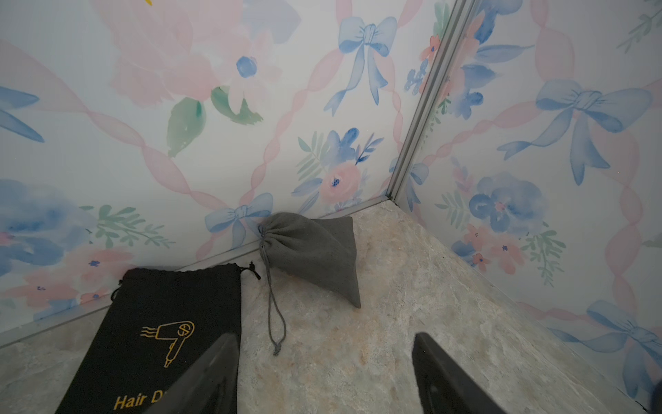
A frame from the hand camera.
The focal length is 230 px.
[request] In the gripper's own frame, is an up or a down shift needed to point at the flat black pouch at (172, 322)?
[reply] down
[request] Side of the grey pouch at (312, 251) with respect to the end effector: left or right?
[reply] left
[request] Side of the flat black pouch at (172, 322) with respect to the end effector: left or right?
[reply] left
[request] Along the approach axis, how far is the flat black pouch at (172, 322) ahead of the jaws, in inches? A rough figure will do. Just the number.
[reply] 8
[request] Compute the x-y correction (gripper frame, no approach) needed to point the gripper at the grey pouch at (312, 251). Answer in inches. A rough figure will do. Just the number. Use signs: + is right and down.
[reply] [-1, 7]
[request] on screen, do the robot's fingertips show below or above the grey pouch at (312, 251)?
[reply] below
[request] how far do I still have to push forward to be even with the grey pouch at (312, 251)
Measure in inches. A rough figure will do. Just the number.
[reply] 11
